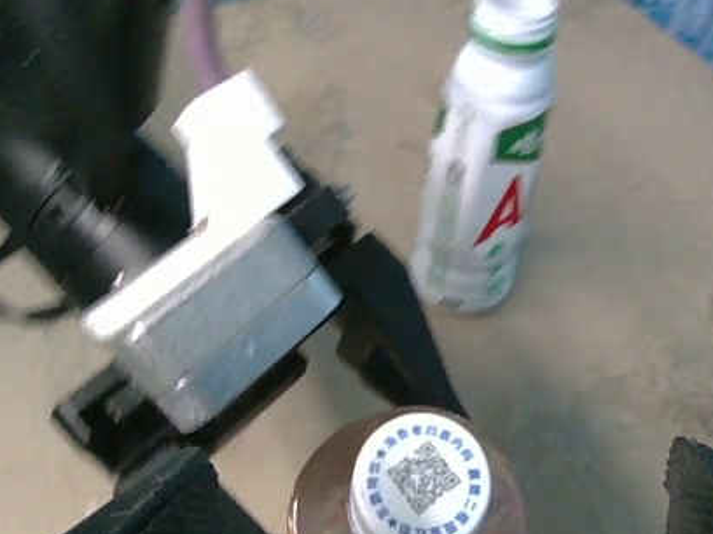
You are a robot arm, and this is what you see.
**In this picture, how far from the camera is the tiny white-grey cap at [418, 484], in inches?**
about 5.5 inches

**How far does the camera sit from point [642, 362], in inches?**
about 16.2 inches

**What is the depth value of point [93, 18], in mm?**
about 172 millimetres

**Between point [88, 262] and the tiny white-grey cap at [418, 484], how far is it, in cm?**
about 12.6 centimetres

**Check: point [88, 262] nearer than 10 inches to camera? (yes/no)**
yes

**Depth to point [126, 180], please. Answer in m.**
about 0.213 metres

